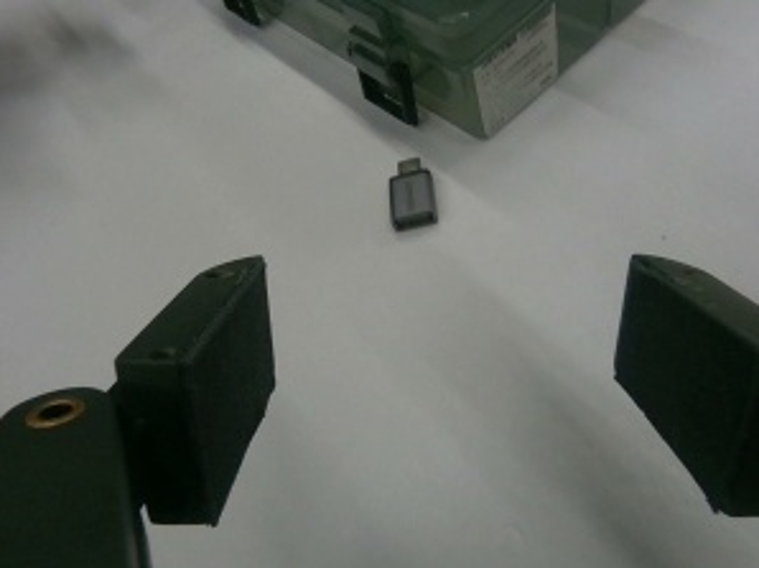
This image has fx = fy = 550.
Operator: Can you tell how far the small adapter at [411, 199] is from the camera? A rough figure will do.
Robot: 18 cm, roughly.
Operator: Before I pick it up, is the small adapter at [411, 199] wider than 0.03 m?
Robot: no
